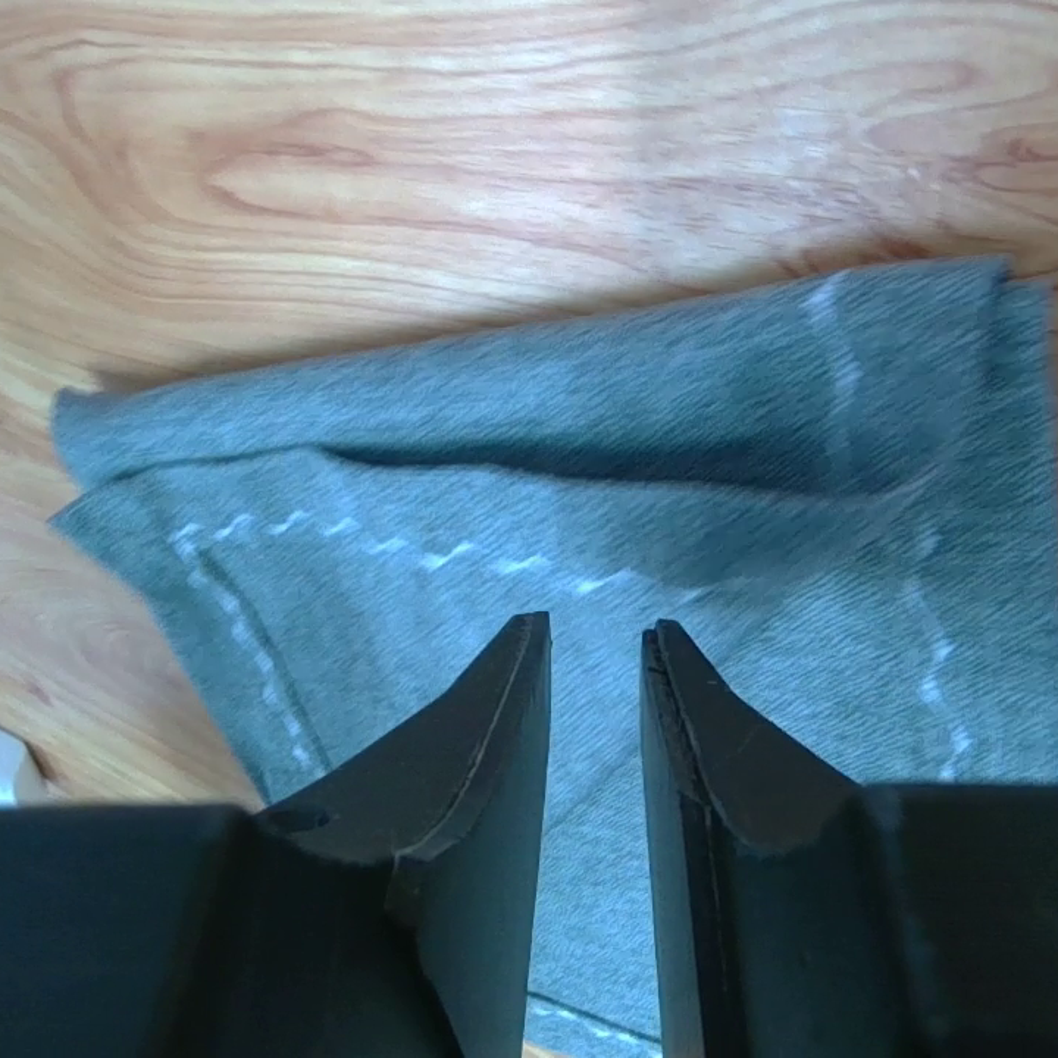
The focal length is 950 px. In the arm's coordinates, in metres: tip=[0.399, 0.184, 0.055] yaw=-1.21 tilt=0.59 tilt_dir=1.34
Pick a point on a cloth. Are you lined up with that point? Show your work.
Cloth: at (747, 465)
Where the gripper would land: (686, 528)
Offset right in the image ~ 0.010 m
Offset up in the image ~ 0.014 m
Image right, in the arm's axes = (cos(yaw), sin(yaw)) = (cos(-1.21), sin(-1.21)) = (0.353, -0.936)
Image up, in the arm's axes = (-sin(yaw), cos(yaw)) = (0.936, 0.353)
Move = offset right * image right + offset up * image up = 0.010 * (0.353, -0.936) + 0.014 * (0.936, 0.353) = (0.017, -0.004) m
New position = tip + move = (0.399, 0.184) + (0.017, -0.004) = (0.416, 0.180) m
Distance to move = sqrt(0.017**2 + (-0.004)**2) = 0.017 m
Lined up (within 0.02 m)? 0.017 < 0.02, so yes
